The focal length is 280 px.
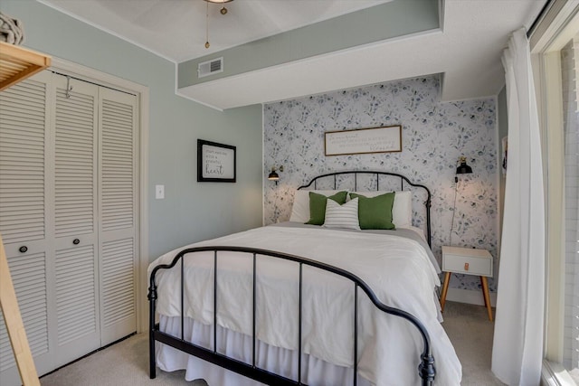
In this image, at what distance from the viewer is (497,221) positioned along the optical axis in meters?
2.74

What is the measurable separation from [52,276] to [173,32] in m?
1.90

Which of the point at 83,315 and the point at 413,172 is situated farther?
the point at 413,172

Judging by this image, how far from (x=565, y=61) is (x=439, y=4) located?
2.45 feet

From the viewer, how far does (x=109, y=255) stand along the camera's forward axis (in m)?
2.18

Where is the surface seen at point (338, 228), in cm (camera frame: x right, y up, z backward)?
(47, -34, -271)

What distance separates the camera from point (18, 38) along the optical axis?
0.75m

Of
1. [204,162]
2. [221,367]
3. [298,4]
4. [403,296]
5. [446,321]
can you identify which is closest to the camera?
[403,296]

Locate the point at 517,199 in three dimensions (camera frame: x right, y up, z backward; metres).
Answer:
(1.32, -0.04, -1.65)

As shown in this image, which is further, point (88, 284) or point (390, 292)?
point (88, 284)

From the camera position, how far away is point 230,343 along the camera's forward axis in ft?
5.00

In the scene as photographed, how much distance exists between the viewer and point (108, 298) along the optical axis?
2.17 m

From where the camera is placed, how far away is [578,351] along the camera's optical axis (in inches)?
57.7

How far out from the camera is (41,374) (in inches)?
70.6

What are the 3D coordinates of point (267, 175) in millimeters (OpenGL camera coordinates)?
(-313, 243, -4023)

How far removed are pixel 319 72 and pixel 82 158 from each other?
1.86 metres

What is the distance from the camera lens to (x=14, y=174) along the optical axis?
1.69 m

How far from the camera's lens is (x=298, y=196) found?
3408 millimetres

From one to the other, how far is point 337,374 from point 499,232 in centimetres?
230

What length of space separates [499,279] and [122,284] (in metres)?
2.66

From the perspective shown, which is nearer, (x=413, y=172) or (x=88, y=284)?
(x=88, y=284)

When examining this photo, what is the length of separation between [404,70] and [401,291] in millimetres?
1744

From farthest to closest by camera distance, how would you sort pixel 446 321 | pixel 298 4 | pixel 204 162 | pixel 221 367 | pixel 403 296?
pixel 204 162
pixel 446 321
pixel 298 4
pixel 221 367
pixel 403 296
